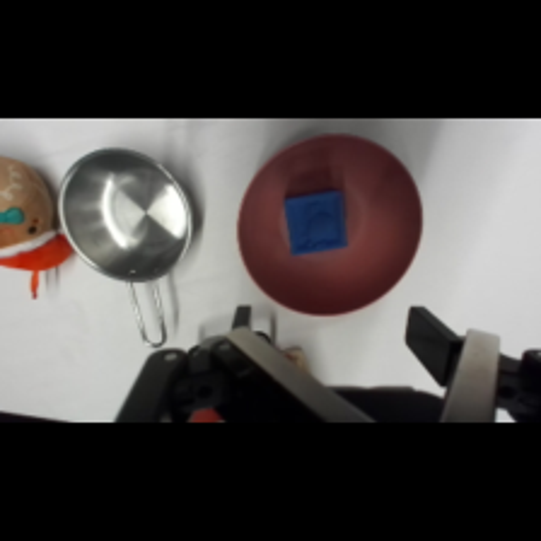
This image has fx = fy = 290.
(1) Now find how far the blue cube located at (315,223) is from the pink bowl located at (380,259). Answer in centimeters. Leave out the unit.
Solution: 8.3
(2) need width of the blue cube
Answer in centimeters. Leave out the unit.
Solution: 5.6
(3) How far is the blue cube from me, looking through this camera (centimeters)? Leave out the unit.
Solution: 29.7
